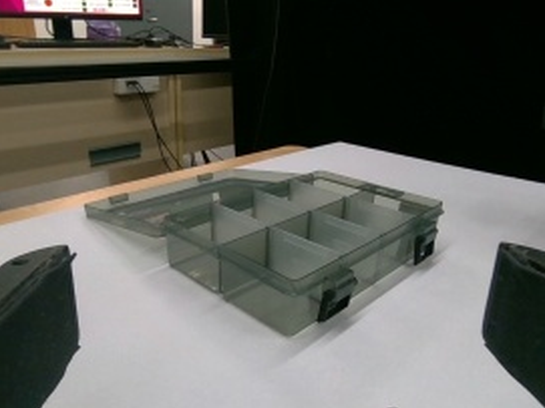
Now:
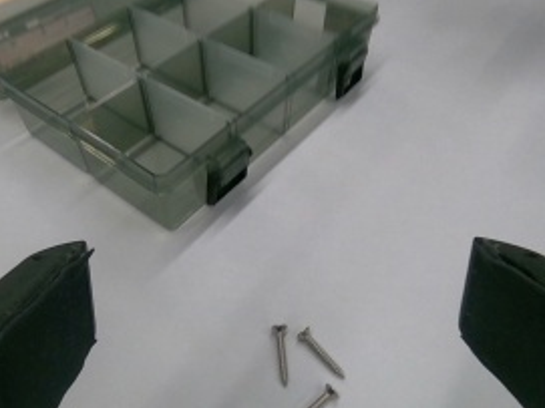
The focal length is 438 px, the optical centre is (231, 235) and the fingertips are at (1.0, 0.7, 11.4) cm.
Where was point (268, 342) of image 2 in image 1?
out of view
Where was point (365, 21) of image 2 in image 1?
[433, 210]
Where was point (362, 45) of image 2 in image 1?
[433, 225]
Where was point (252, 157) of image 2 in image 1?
[354, 292]
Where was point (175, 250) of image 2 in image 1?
[293, 351]
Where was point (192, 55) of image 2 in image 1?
[302, 220]
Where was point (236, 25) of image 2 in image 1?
[333, 207]
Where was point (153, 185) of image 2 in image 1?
[288, 288]
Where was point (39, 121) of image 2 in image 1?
[186, 251]
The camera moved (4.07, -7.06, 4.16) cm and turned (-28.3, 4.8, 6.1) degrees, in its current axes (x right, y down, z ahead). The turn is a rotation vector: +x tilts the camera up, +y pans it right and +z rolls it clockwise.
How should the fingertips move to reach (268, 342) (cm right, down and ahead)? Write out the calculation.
In image 1: out of view, so can't triangulate
Depth by eye ~ 18.3 cm
Right of the camera = (x - centre x) * depth / focal length = (268 - 231) * 18.3 / 438 = 1.5 cm
Down from the camera = (y - centre y) * depth / focal length = (342 - 235) * 18.3 / 438 = 4.5 cm
From the fingertips = (right, down, depth) - fingertips = (1.5, 4.5, 18.3) - (1.0, 0.7, 11.4) = (0.5, 3.8, 6.9) cm
Would the fingertips close on that exact spot? no
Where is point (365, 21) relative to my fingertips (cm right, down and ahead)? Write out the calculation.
In image 1: (433, 210)
Lens distortion: small
With the camera's turn undone = (433, 210) rotated by (28.3, -4.8, -6.1) degrees = (404, -53)
Shift in y = -53 - 21 = -74 px
Pixels from centre = -53 - 235 = -288 px
Depth = (focal length * move down - pixels from centre * move ahead) / shift = (438 * (-7.06) - (-288) * 4.16) / (-74) = (-3092.28 - (-1198.08)) / (-74) = -1894.2 / (-74) = 25.6 cm
Right of the camera = (x - centre x) * depth / focal length = (365 - 231) * 25.6 / 438 = 7.8 cm
Down from the camera = (y - centre y) * depth / focal length = (21 - 235) * 25.6 / 438 = -12.5 cm
From the fingertips = (right, down, depth) - fingertips = (7.8, -12.5, 25.6) - (1.0, 0.7, 11.4) = (6.8, -13.2, 14.2) cm
Would the fingertips close on that exact spot? no
